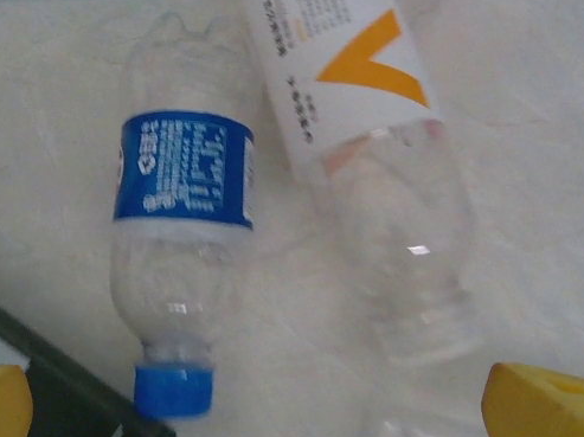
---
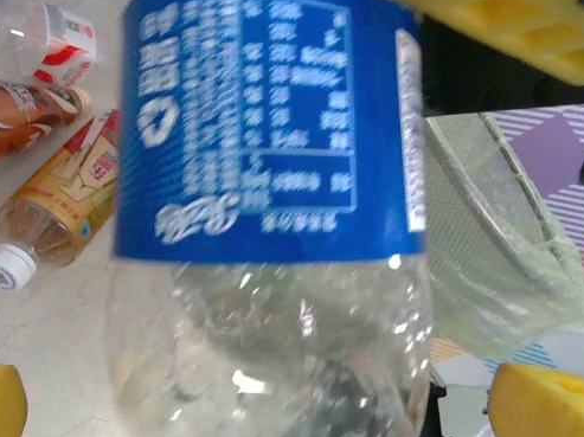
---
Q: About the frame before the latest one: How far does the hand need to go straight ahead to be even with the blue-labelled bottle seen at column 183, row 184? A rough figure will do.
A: Roughly 9 cm
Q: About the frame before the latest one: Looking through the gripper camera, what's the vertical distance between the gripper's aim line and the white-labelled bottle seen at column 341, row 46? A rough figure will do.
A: Up 5 cm
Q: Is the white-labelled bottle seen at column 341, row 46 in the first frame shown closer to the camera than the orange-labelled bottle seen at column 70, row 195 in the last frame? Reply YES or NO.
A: YES
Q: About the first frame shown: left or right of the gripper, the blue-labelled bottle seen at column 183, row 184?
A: Left
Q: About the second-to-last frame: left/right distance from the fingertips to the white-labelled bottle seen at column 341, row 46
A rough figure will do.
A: Right 3 cm
